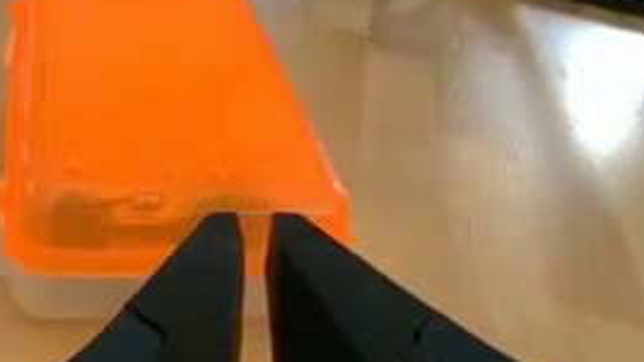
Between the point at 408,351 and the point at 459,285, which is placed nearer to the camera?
the point at 408,351

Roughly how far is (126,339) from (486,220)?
0.362 meters

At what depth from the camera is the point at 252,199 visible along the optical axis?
11.54 inches

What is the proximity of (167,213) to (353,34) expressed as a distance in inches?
12.69

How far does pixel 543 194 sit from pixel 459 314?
0.127 m

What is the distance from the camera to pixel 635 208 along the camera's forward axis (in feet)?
1.518

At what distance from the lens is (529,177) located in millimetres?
464

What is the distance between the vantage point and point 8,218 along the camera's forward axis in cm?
27.9

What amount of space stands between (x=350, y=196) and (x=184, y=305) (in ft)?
1.082

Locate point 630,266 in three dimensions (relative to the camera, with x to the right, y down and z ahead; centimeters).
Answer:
(14.8, 4.1, 41.8)

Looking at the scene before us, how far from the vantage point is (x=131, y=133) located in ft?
0.986

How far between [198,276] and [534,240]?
35.0 cm

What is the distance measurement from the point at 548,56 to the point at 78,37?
1.275 feet

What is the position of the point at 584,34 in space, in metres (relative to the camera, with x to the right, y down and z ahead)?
(0.211, -0.121, 0.676)

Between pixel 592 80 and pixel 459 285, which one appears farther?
pixel 592 80

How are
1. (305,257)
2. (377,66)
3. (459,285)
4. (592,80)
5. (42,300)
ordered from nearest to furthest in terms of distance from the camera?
(305,257), (42,300), (459,285), (377,66), (592,80)

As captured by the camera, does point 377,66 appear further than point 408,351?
Yes

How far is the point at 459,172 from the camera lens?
450 millimetres

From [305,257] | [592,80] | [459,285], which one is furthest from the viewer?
[592,80]

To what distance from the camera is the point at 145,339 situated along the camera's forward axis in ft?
0.224

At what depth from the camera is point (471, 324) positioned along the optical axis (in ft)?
1.151

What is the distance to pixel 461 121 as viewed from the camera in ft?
1.640

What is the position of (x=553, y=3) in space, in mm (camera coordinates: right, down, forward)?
(201, -158, 725)
